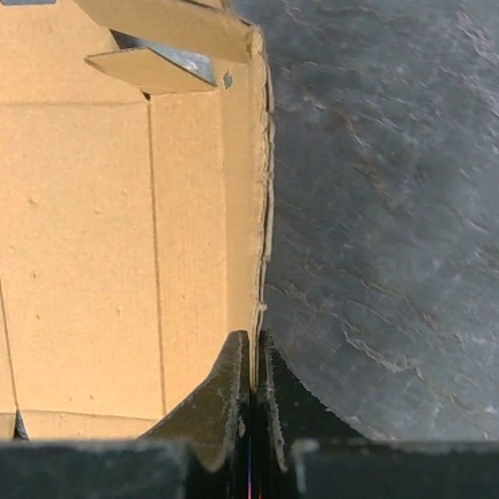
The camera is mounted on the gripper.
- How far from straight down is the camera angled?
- 14°.
